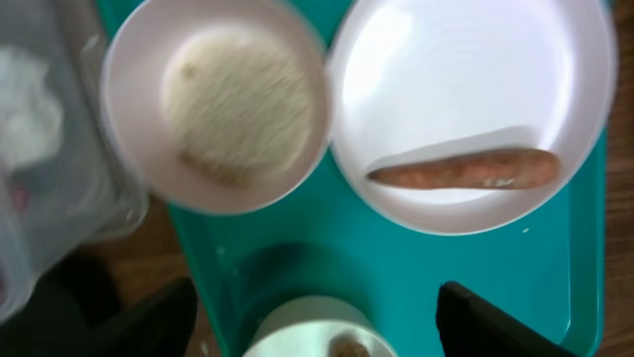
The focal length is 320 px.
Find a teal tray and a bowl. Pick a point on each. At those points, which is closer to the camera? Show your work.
Teal tray: pixel (315, 246), depth: about 24.5 cm
Bowl: pixel (165, 23), depth: about 17.1 cm
Comparison: 17.1 < 24.5
Answer: bowl
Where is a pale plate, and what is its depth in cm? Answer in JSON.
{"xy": [468, 75], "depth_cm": 21.8}
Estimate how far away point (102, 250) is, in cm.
23.5
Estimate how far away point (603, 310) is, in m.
0.28
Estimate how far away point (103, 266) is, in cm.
23.8
